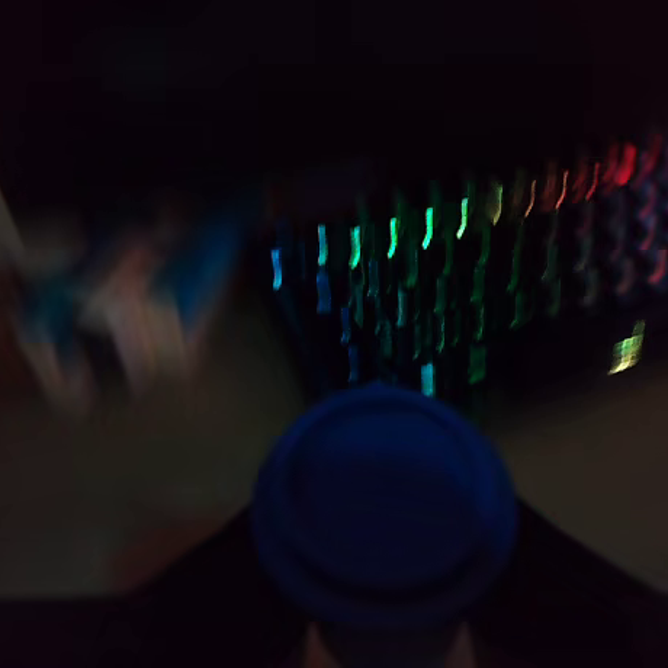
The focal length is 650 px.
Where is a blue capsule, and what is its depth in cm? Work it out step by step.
Location: (384, 504)
Opposite edges: (311, 614), (457, 415)
Apparent size = √((457 − 311)² + (614 − 415)²) = 247 px
Actual size ≈ 3.4 cm
Distance = focal length × actual size ÷ apparent size = 650 × 3.4 ÷ 247 = 8.9 cm
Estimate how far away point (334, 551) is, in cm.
8.3
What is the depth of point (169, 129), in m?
0.20
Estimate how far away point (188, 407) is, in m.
0.28
